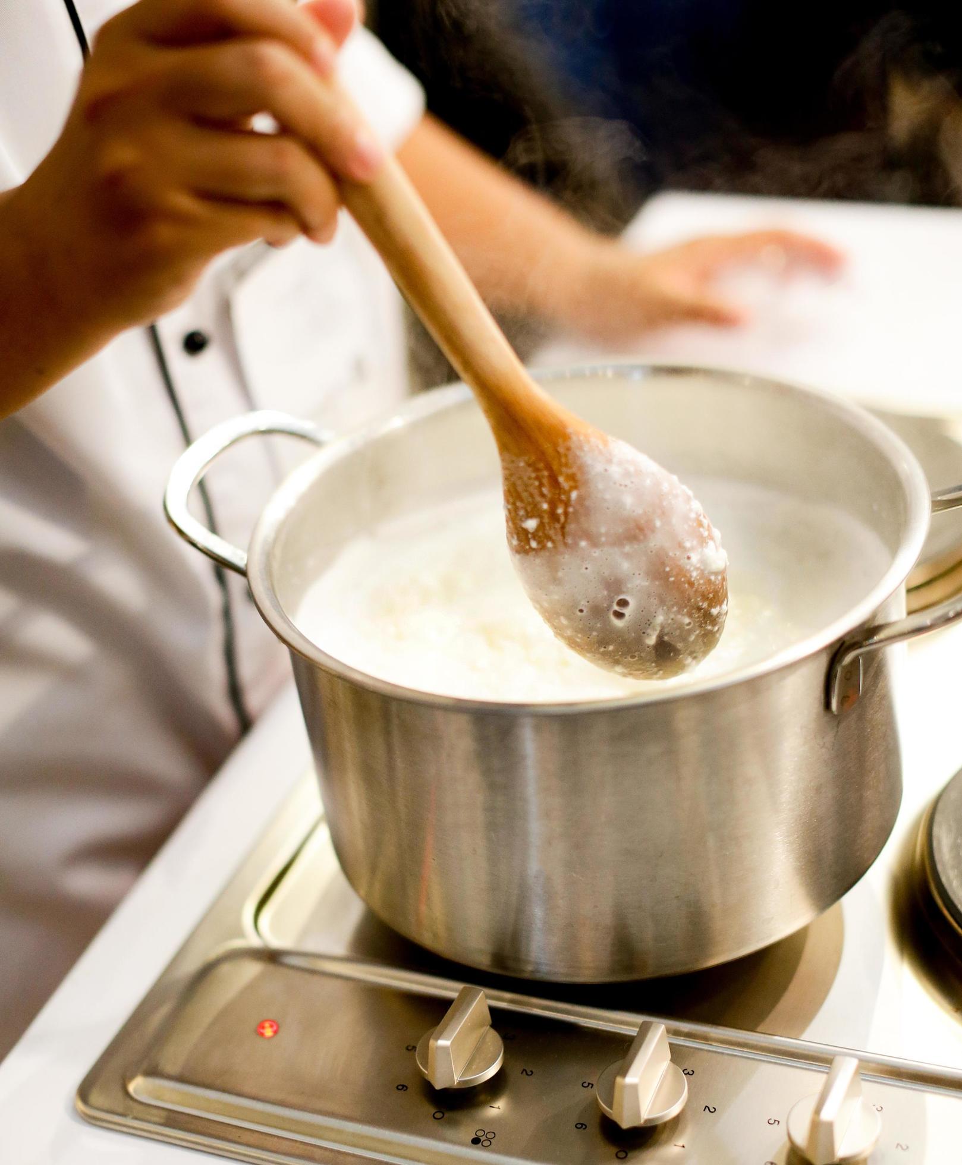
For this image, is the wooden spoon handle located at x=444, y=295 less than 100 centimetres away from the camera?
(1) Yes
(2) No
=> (1)
